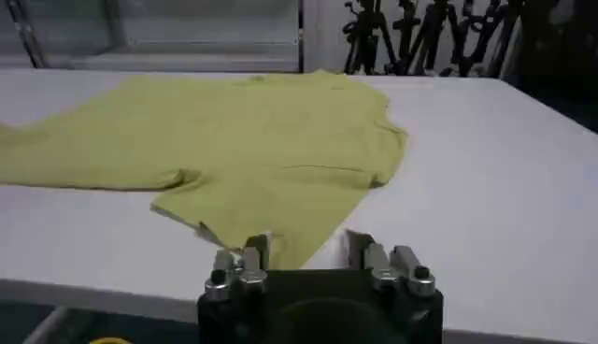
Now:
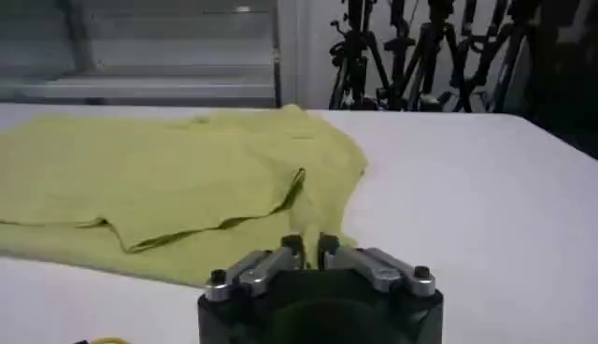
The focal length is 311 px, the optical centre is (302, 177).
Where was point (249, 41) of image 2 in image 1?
[268, 20]
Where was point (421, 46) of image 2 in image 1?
[426, 25]
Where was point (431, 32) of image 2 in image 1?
[435, 12]
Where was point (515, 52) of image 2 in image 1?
[509, 31]
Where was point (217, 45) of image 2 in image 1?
[239, 24]
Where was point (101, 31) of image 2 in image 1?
[132, 10]
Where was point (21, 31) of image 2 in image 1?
[67, 10]
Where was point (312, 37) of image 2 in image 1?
[325, 17]
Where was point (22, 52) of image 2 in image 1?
[69, 30]
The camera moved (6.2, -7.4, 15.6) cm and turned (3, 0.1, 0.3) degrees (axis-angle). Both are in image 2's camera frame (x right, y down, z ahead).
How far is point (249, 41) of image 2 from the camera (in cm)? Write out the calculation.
Same point in image 1: (268, 20)
Lens distortion: small
With the camera's turn undone = (268, 20) rotated by (-3, -0.1, -0.3) degrees = (268, 40)
Parallax in x = 268 - 249 = 19 px
Pixels from centre = 268 - 302 = -34 px
Depth = (focal length * move right - pixels from centre * move ahead) / parallax = (311 * 6.2 - (-34) * 15.6) / 19 = (1928.2 - (-530.4)) / 19 = 2458.6 / 19 = 129.4 cm
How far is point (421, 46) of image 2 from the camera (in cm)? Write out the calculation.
Same point in image 1: (426, 25)
Lens distortion: small
With the camera's turn undone = (426, 25) rotated by (-3, -0.1, -0.3) degrees = (422, 44)
Parallax in y = 44 - 46 = -2 px, too small to triangulate
Depth ~ 105.8 cm
